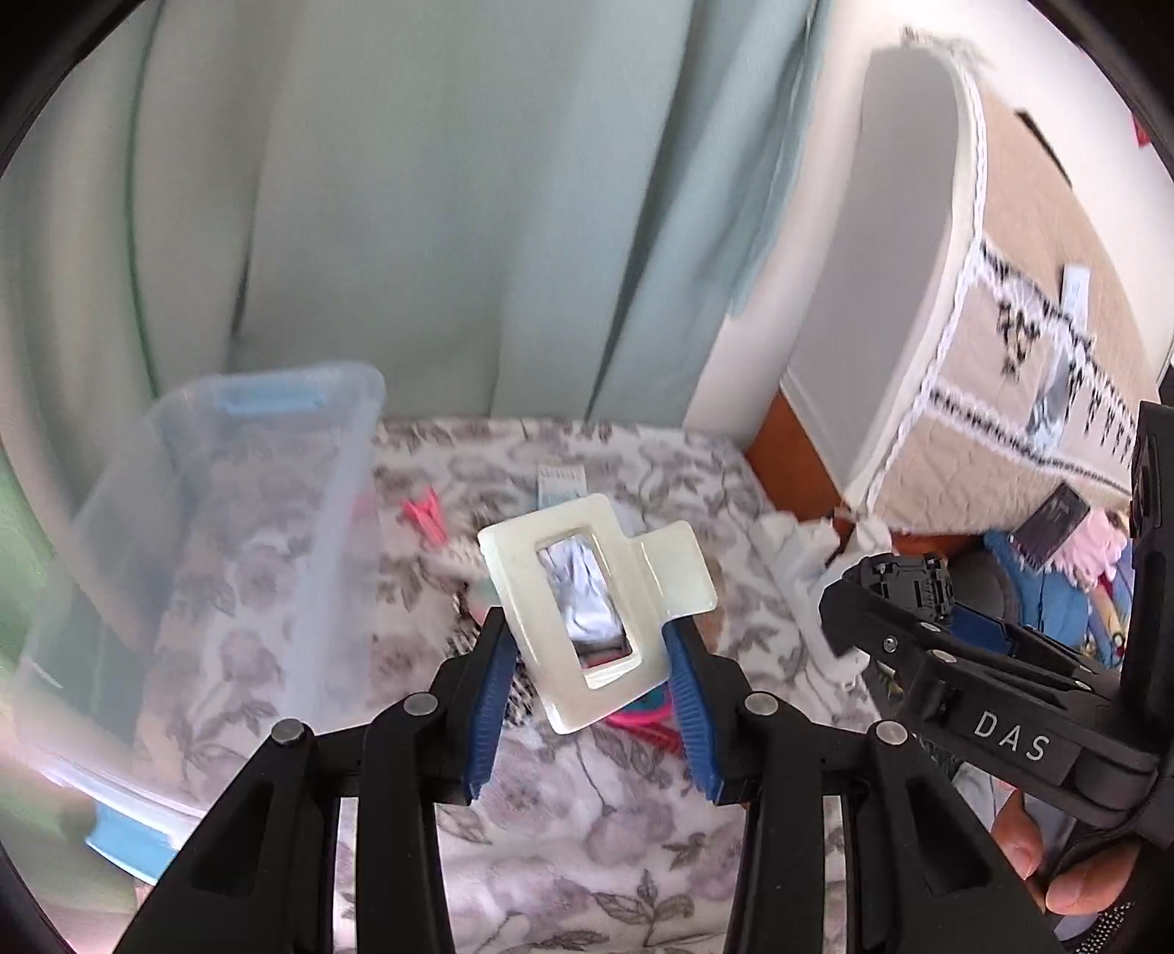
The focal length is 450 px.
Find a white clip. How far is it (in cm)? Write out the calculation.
Position in the image: (658, 577)
Opposite edges: (571, 501), (644, 692)
Apparent size = √((644 − 571)² + (692 − 501)²) = 204 px
Real size ≈ 5.1 cm
Distance from the camera = focal length × real size / apparent size = 450 × 5.1 / 204 = 11.2 cm
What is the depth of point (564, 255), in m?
0.388
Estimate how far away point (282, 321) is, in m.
0.318
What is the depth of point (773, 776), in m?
0.058
